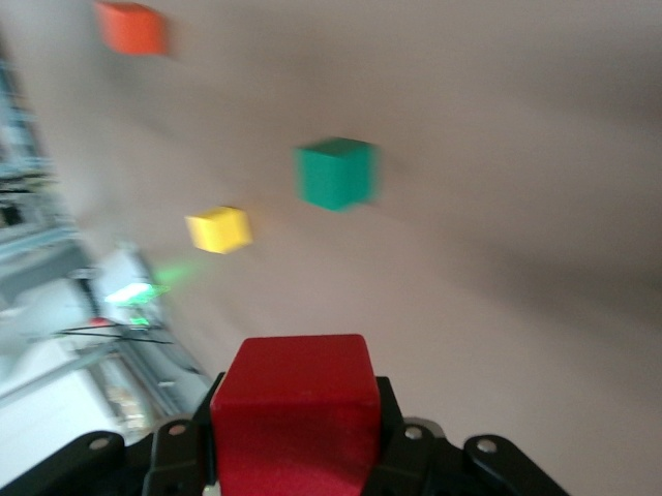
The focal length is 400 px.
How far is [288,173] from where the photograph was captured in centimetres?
44.2

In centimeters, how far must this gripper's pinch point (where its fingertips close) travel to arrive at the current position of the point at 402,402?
32.3

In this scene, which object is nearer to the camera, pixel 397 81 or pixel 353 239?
pixel 397 81

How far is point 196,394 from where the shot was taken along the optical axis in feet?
3.507

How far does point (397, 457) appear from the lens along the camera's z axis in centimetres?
10.3

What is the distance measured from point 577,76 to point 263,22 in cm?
28.6

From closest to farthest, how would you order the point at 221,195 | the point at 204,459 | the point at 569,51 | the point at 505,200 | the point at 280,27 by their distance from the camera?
the point at 204,459 < the point at 569,51 < the point at 505,200 < the point at 280,27 < the point at 221,195

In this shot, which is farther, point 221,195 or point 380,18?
point 221,195

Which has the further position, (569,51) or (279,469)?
(569,51)

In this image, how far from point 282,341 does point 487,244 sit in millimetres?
199

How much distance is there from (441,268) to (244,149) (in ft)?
0.925

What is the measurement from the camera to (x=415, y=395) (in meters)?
0.430

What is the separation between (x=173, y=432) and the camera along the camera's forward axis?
0.114 m

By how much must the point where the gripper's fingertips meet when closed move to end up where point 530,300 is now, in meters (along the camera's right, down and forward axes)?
(0.156, -0.022, 0.131)

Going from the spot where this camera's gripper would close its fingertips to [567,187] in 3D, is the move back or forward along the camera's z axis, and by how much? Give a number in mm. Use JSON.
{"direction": "forward", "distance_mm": 84}

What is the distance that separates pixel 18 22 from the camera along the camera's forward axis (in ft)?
3.181

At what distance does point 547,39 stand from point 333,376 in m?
0.223

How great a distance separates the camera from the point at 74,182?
119.2 centimetres

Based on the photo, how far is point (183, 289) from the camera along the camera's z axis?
0.845 m

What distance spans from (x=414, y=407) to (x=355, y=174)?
10.62 inches

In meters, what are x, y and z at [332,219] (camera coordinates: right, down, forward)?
(-0.001, -0.031, 0.419)

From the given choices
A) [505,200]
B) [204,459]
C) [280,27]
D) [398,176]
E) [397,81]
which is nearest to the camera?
[204,459]

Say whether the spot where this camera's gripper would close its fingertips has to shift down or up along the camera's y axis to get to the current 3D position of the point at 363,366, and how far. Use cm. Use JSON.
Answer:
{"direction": "up", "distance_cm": 1.8}

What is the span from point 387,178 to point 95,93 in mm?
718

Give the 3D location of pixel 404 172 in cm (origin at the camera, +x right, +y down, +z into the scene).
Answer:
(5.9, -6.4, 33.1)

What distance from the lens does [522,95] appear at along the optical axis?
9.71 inches

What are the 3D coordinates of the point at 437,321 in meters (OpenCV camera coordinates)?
(0.095, 0.067, 0.369)
